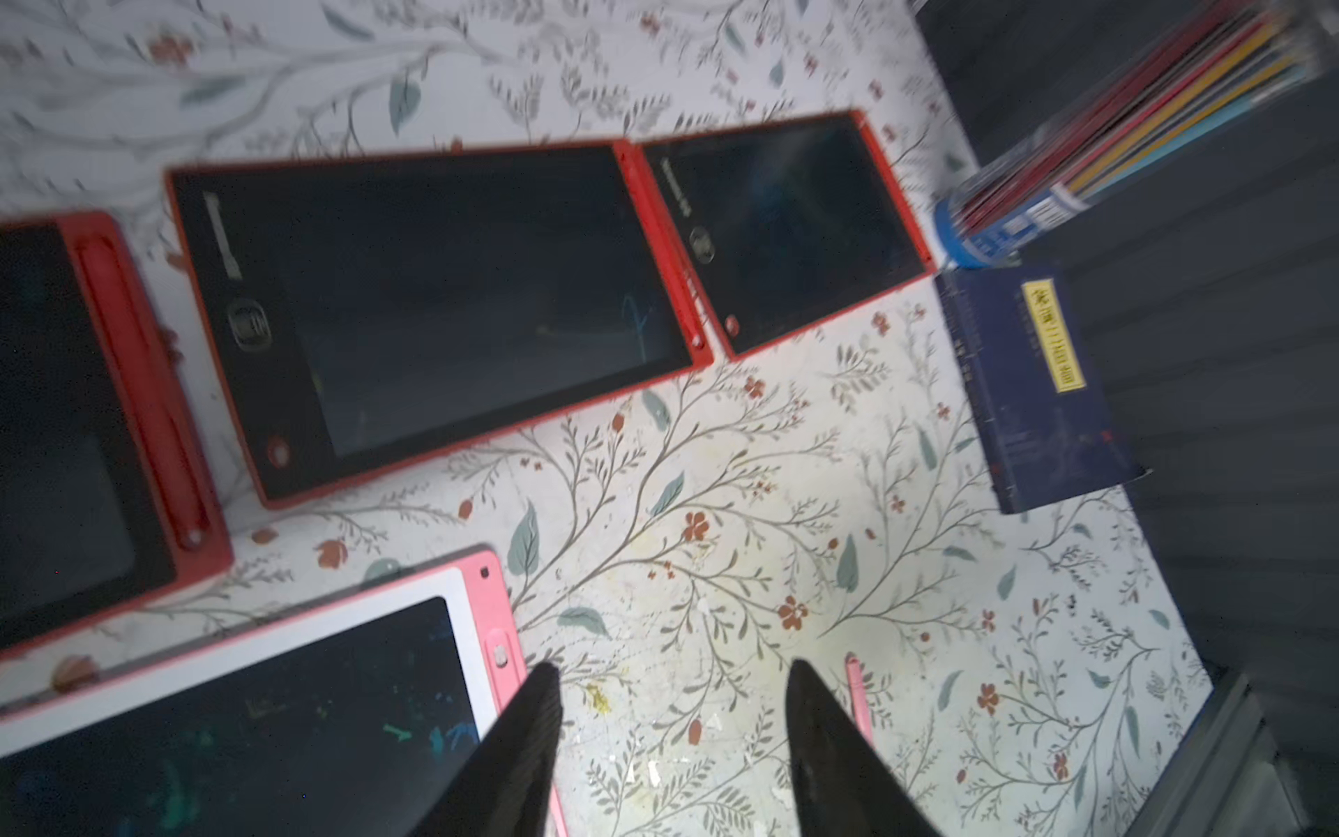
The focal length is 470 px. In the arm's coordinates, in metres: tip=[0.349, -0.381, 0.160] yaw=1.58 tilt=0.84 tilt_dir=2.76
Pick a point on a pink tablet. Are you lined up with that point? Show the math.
Pink tablet: at (309, 727)
Where the gripper would land if it went straight down: (552, 619)
Error right in the picture: about -0.088 m
Error up in the picture: about -0.031 m
Picture right, in the arm's axes = (cos(yaw), sin(yaw)) = (cos(1.58), sin(1.58)) = (-0.009, 1.000)
Picture up, in the arm's axes = (-sin(yaw), cos(yaw)) = (-1.000, -0.009)
Move = error right * picture right + error up * picture up = -0.088 * (-0.009, 1.000) + (-0.031) * (-1.000, -0.009) = (0.032, -0.088) m
New position = tip + move = (0.349, -0.381) + (0.032, -0.088) = (0.381, -0.469) m
Length of the move = sqrt(0.032^2 + (-0.088)^2) = 0.094 m
Lined up (within 0.02 m)? 0.094 >= 0.02, so no
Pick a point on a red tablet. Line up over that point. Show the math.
Red tablet: at (114, 533)
Where the gripper would land if it went straight down: (552, 619)
Error right in the picture: about -0.155 m
Error up in the picture: about 0.033 m
Picture right, in the arm's axes = (cos(yaw), sin(yaw)) = (cos(1.58), sin(1.58)) = (-0.009, 1.000)
Picture up, in the arm's axes = (-sin(yaw), cos(yaw)) = (-1.000, -0.009)
Move = error right * picture right + error up * picture up = -0.155 * (-0.009, 1.000) + 0.033 * (-1.000, -0.009) = (-0.032, -0.155) m
New position = tip + move = (0.349, -0.381) + (-0.032, -0.155) = (0.317, -0.536) m
Length of the move = sqrt((-0.032)^2 + (-0.155)^2) = 0.158 m
Lined up before moving (within 0.02 m)? 0.158 >= 0.02, so no
